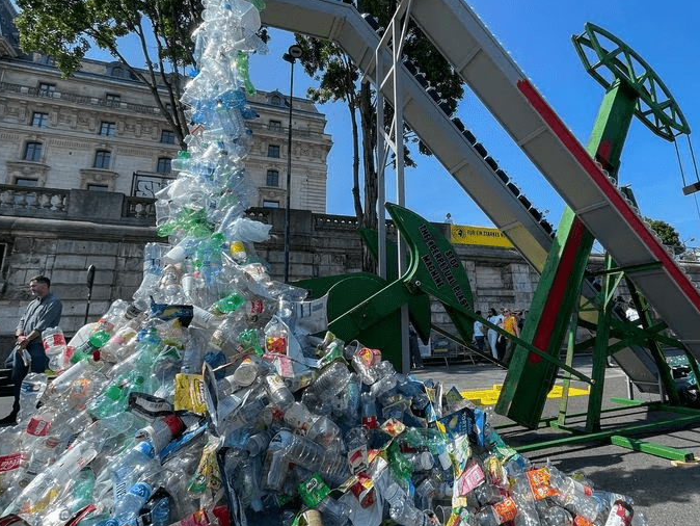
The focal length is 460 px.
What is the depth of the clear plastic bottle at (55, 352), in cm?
323.8
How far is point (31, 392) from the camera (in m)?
3.07
